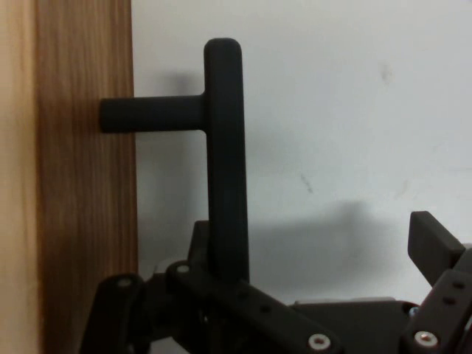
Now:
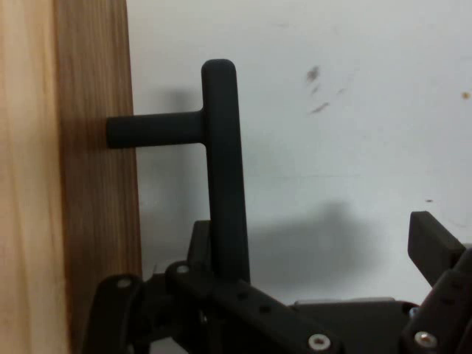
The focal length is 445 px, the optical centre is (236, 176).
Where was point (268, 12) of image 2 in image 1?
out of view
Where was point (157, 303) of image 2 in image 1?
moved
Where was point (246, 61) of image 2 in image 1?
[432, 46]
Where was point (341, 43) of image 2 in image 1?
out of view
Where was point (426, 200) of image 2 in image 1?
out of view
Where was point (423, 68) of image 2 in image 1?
out of view
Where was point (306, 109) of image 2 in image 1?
out of view
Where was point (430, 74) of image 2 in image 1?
out of view
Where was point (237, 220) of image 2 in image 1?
moved
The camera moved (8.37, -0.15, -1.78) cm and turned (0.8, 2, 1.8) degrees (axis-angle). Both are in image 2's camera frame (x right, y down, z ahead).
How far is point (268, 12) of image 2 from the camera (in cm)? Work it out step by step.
Same point in image 1: out of view, so can't triangulate
Estimated depth ≈ 25.3 cm
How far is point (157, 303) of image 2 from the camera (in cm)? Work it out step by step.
Same point in image 1: it moved, so can't triangulate
Estimated depth ≈ 13.2 cm
